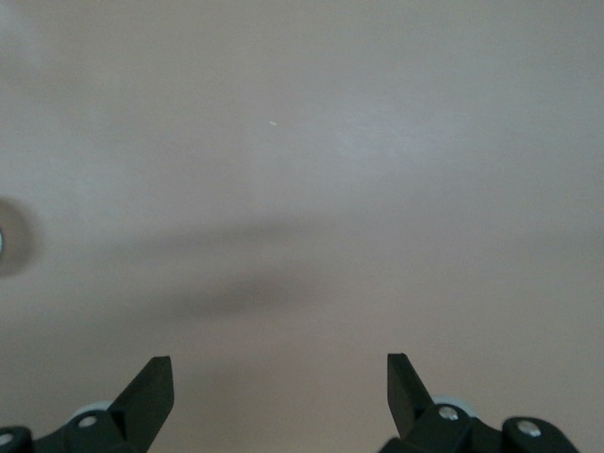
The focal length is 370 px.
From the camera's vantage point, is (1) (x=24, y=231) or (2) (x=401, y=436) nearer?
(2) (x=401, y=436)

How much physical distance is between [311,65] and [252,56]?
8.1 centimetres

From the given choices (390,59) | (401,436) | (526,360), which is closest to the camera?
(401,436)

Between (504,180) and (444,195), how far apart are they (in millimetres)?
84

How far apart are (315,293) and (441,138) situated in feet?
0.902

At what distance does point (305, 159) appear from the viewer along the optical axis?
503 mm

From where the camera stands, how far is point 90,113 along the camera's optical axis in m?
0.505

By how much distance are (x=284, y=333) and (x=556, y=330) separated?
39.1 centimetres

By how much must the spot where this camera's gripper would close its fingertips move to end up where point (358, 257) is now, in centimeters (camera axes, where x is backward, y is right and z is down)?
(-35.2, 8.7, -1.9)

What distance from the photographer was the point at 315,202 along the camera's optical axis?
509 mm

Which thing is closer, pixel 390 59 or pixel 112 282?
pixel 390 59

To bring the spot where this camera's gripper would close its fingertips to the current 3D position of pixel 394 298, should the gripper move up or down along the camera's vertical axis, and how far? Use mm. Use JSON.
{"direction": "down", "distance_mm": 41}

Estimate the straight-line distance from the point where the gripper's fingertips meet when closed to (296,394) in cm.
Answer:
42.1

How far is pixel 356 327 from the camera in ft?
1.730

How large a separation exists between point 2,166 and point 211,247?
1.054 feet

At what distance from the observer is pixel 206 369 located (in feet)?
1.774

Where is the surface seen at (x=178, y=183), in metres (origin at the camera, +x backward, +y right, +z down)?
(-0.512, -0.176, -0.062)

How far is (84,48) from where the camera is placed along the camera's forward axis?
494 millimetres

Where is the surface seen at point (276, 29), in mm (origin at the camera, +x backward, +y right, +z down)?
(-484, -38, -264)

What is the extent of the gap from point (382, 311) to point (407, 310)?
0.115 feet

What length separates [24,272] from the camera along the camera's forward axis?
0.534 metres

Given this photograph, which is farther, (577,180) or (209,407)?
(209,407)

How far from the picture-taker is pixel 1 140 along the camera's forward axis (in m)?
0.512

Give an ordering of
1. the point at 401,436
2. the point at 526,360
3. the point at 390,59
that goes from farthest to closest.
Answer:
the point at 526,360
the point at 390,59
the point at 401,436

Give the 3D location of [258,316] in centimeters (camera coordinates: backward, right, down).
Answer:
(-53.0, -6.7, 12.9)

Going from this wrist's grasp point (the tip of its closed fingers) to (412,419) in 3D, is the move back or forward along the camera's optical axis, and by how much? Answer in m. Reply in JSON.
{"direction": "back", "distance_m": 0.049}

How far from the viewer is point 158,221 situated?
1.703 feet
